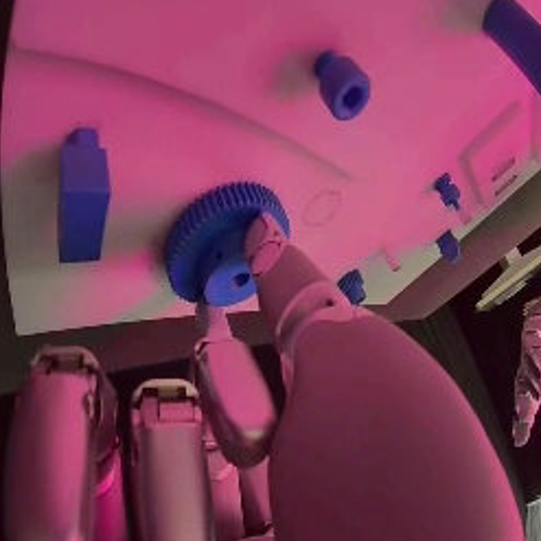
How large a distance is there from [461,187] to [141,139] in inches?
8.99

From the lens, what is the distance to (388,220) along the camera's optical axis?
0.21m

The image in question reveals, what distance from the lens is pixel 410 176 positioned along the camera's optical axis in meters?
0.17

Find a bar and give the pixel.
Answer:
(535, 49)

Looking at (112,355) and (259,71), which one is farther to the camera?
(112,355)

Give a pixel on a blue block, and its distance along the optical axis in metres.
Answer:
[86,193], 0.064 metres

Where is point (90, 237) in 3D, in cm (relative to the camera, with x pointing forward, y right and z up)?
(7.3, -4.8, 0.9)

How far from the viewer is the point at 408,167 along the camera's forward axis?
0.541ft

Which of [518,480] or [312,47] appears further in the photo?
[518,480]

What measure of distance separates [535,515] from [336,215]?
3130mm

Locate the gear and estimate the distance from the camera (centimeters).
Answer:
(226, 239), 12.2 centimeters

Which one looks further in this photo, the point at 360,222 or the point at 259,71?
the point at 360,222

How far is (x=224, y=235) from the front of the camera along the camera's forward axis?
0.404ft

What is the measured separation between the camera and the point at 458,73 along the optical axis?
4.14 inches

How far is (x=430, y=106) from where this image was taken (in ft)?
0.39

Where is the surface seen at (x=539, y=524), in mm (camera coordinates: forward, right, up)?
(1425, 2308, -1563)

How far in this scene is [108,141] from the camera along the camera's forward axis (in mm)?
83

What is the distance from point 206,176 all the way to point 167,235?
0.094ft

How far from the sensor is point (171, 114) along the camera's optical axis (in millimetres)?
88

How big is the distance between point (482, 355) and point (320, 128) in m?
2.90
